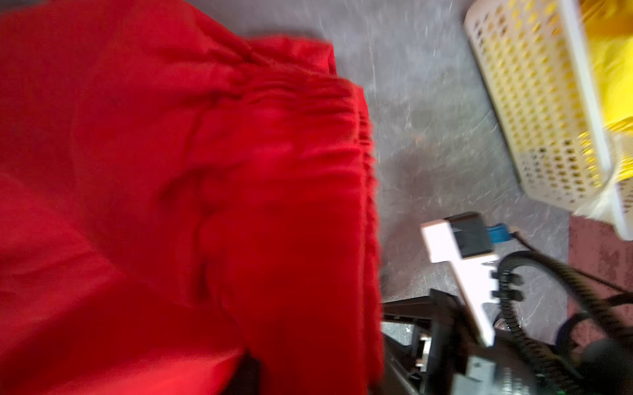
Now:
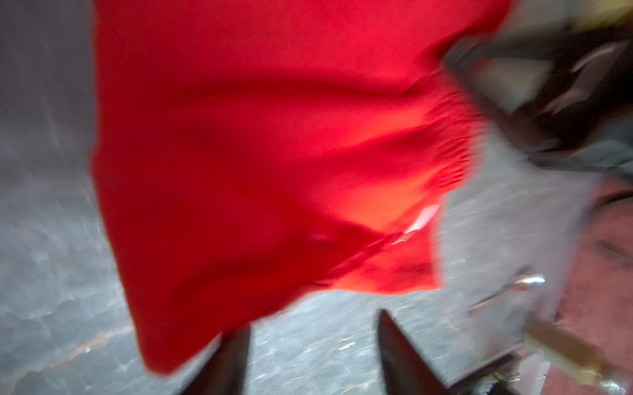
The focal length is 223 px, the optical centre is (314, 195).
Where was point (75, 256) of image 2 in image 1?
out of view
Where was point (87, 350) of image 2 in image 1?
out of view
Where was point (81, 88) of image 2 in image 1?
out of view
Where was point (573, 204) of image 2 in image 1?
[555, 227]
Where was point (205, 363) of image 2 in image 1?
on the gripper
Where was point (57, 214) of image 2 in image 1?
out of view
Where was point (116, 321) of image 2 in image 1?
out of view
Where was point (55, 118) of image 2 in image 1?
out of view
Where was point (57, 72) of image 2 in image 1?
out of view
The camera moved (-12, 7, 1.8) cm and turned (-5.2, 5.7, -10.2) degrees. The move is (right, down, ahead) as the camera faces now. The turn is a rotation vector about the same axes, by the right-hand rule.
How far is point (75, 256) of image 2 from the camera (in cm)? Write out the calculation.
In image 1: out of view, so can't triangulate
Estimated depth ≈ 12.5 cm
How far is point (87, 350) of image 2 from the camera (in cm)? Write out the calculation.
In image 1: out of view, so can't triangulate
Estimated depth ≈ 13.6 cm
